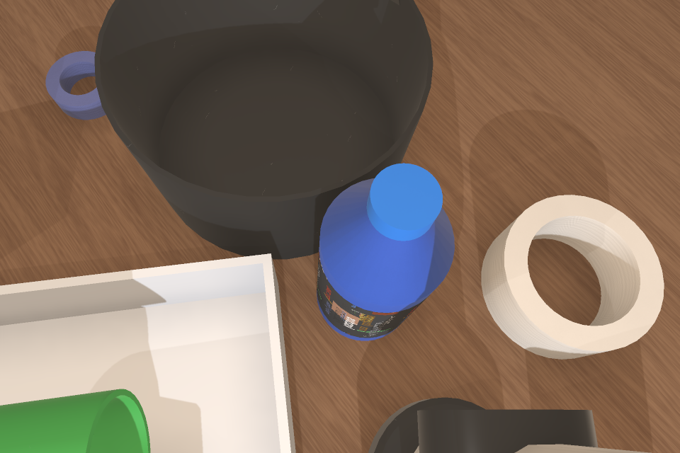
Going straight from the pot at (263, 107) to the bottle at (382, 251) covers 23.6 cm.
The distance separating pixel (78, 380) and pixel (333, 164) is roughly 23.6 cm.
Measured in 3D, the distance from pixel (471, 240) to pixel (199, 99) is 24.8 cm.
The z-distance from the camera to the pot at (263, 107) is 41.5 cm.
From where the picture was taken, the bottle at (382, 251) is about 22.3 cm away.
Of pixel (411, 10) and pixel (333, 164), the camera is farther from pixel (333, 164).
